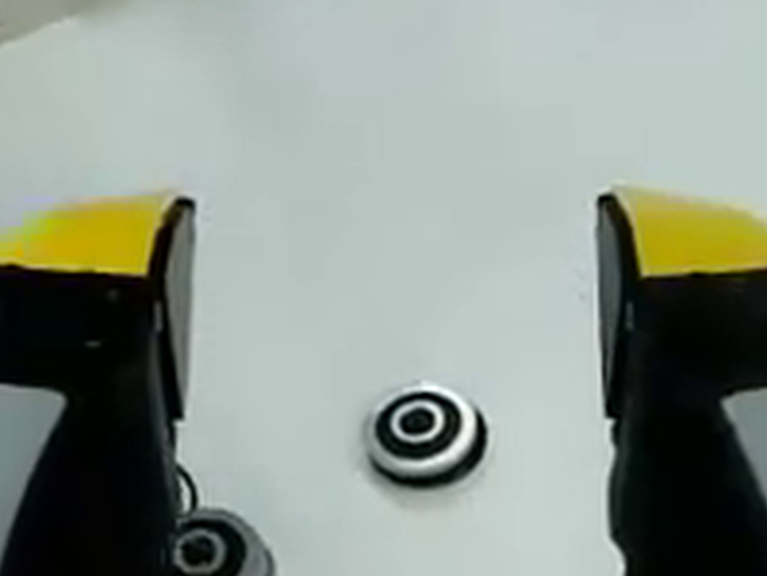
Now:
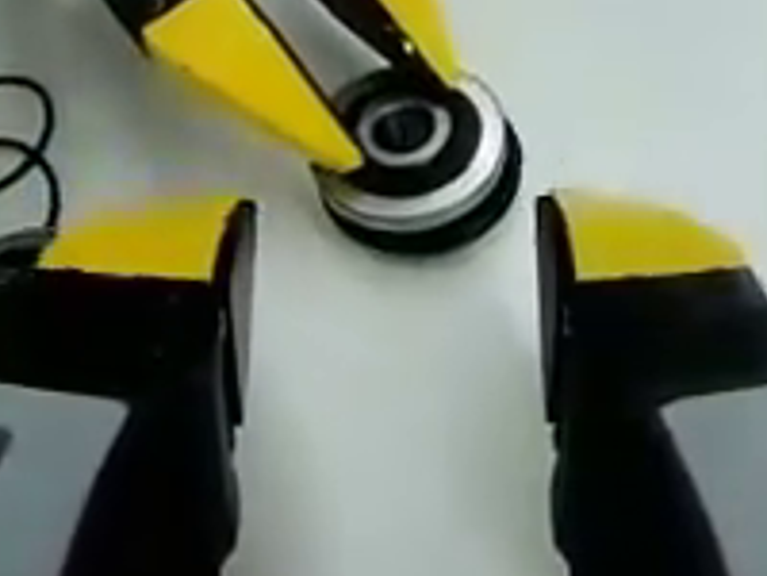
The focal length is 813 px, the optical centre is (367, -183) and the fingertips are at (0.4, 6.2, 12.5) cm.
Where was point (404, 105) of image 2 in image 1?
[414, 407]
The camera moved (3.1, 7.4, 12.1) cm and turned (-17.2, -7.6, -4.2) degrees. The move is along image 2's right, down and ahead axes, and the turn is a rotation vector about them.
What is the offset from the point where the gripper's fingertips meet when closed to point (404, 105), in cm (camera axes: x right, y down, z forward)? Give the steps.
In image 1: (414, 407)
Lens distortion: too large to triangulate
Depth ≈ 16.0 cm
Right of the camera ≈ 0.8 cm
Down from the camera ≈ 5.9 cm
From the fingertips = (right, down, depth) - fingertips = (0.8, 5.9, 16.0) - (0.4, 6.2, 12.5) = (0.4, -0.3, 3.5) cm
Between the fingers? no
